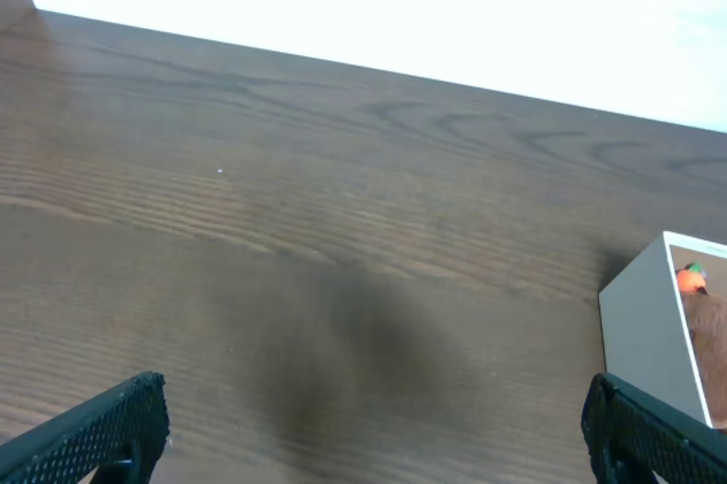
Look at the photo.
Tell me the sideways distance I'd have to cover to line up with the orange toy.
A: 271mm right B: 271mm left
Answer:
A: 271mm right
how far ahead of the gripper tips is the orange toy along its axis
A: 479mm B: 125mm C: 245mm
Answer:
C: 245mm
